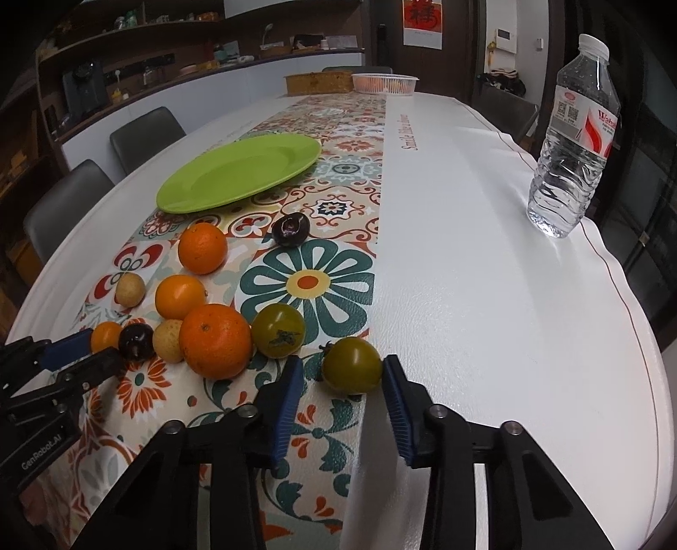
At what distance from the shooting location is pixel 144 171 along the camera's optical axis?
413mm

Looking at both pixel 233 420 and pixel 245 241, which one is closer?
pixel 233 420

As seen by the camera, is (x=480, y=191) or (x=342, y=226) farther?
(x=480, y=191)

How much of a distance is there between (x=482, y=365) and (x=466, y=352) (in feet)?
0.040

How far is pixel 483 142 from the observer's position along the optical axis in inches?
15.20

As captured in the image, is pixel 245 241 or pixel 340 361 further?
pixel 245 241

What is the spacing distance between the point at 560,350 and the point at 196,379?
0.233 metres

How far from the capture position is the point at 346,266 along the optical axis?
18.0cm

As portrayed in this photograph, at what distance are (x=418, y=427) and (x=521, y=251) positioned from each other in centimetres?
19.0

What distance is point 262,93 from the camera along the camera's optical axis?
1522 mm

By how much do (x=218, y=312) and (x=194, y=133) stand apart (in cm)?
76.3

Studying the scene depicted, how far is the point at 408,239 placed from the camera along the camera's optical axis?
197 millimetres

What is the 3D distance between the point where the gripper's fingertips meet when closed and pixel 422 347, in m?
0.045

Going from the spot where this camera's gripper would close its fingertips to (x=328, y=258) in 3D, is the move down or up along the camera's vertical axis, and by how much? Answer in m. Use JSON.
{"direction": "up", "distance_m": 0.060}

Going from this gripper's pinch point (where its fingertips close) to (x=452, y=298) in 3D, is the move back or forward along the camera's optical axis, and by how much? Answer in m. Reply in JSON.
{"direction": "forward", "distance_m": 0.030}

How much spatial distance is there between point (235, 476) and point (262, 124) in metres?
0.650

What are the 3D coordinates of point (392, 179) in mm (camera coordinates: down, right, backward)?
(-122, 54, -263)

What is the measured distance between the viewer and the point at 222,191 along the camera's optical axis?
26.2 cm

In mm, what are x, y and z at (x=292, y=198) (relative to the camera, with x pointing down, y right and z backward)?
(-93, -50, -245)

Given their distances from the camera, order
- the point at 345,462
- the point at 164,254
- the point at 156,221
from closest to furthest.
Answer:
the point at 345,462, the point at 164,254, the point at 156,221

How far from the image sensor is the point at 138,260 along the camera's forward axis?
0.204m

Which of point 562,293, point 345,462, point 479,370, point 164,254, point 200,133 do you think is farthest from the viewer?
point 200,133

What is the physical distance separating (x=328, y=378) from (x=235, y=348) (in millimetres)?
47

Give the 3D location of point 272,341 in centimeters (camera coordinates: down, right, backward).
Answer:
(2.5, -3.4, -12.3)

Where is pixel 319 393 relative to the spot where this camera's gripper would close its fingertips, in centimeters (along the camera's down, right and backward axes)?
(1.5, -1.3, 0.4)

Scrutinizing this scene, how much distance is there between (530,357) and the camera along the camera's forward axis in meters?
0.127

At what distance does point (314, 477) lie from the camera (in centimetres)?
9.7
